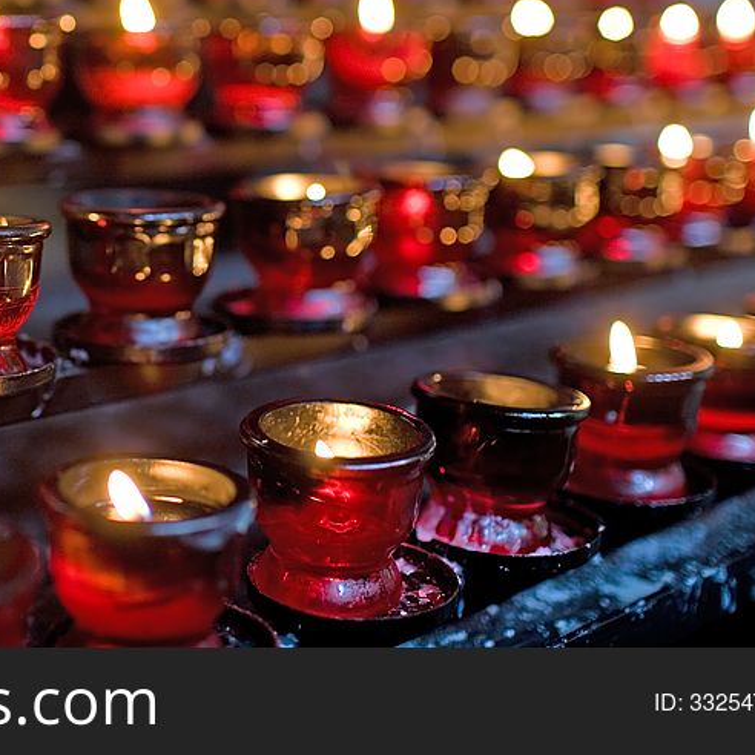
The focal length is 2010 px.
The photo places the candle holder base located at (x=221, y=633) at a depth of 0.58 meters.
The distance separating the candle holder base located at (x=221, y=633) and the spot at (x=431, y=206) is roughly 0.23 meters.
The photo places the spot at (x=652, y=528) at a depth of 0.68 meters.
The range from the camera to the spot at (x=665, y=390) is 0.67 meters.
From the look of it, the spot at (x=212, y=556) is 0.52 meters from the camera.
The Euclidean distance from the spot at (x=212, y=556) to the spot at (x=652, y=528) measures 0.22 meters.
The range from the camera to the spot at (x=431, y=206) is 0.75 meters.
